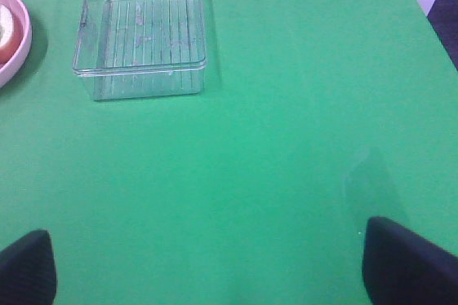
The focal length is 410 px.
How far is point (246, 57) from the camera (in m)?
0.467
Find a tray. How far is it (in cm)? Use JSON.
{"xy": [141, 74], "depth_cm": 40.8}
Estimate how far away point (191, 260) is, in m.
0.337
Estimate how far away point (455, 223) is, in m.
0.350
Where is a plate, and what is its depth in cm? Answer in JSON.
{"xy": [16, 55], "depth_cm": 44.0}
